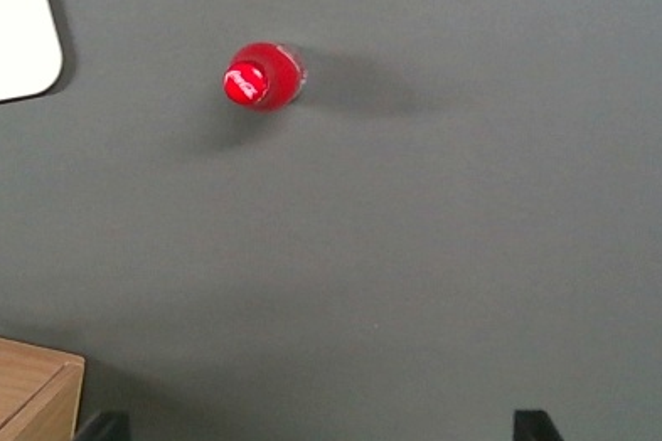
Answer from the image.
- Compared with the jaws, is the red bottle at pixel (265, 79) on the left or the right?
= left
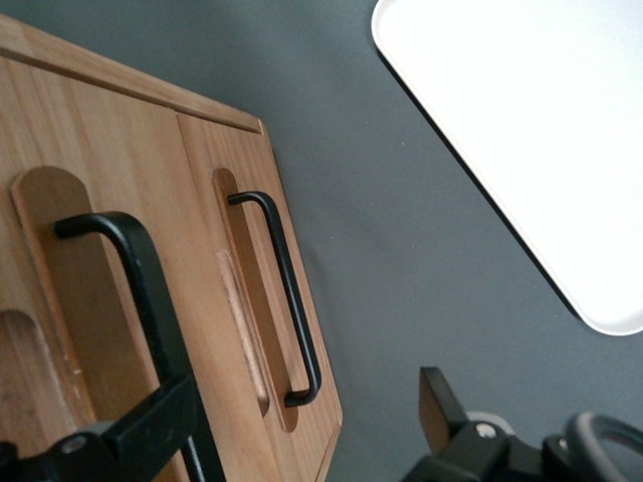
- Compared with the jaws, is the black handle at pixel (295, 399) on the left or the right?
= left
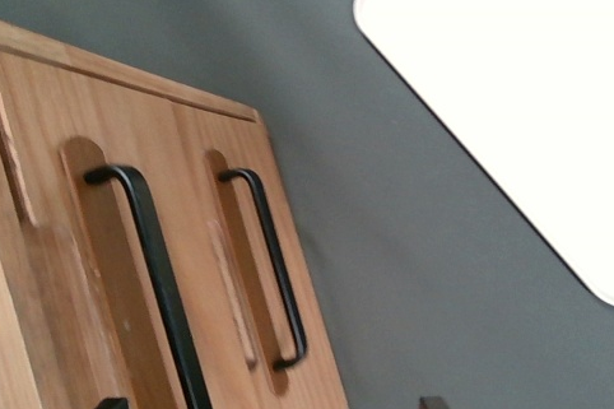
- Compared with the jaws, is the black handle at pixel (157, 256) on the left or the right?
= left
